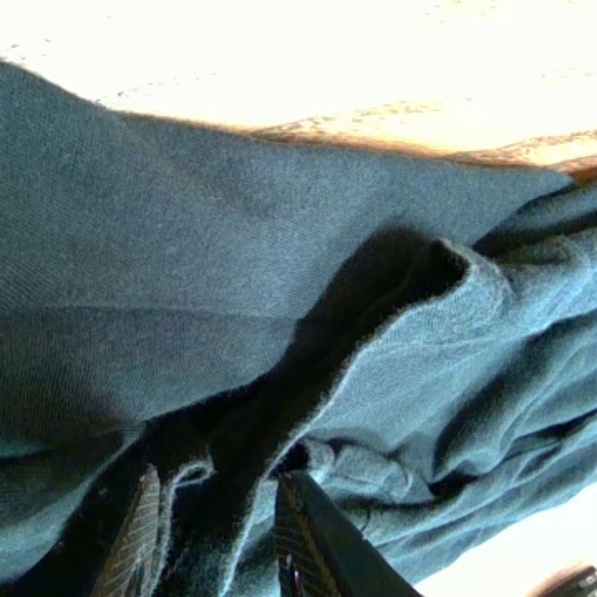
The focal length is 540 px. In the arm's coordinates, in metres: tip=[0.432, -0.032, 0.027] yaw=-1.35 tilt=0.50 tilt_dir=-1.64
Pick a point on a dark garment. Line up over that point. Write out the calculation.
Dark garment: pixel (40, 292)
Where the gripper would land: (146, 375)
Offset right in the image ≈ -0.018 m
Offset up in the image ≈ 0.026 m
Image right, in the arm's axes = (cos(yaw), sin(yaw)) = (cos(-1.35), sin(-1.35)) = (0.219, -0.976)
Image up, in the arm's axes = (-sin(yaw), cos(yaw)) = (0.976, 0.219)
Move = offset right × image right + offset up × image up = -0.018 × (0.219, -0.976) + 0.026 × (0.976, 0.219) = (0.021, 0.023) m
Goal = tip + move = (0.432, -0.032) + (0.021, 0.023) = (0.453, -0.009) m
Length of the move = √(0.021² + 0.023²) = 0.031 m
Lined up before moving (within 0.02 m)? 0.031 ≥ 0.02, so no
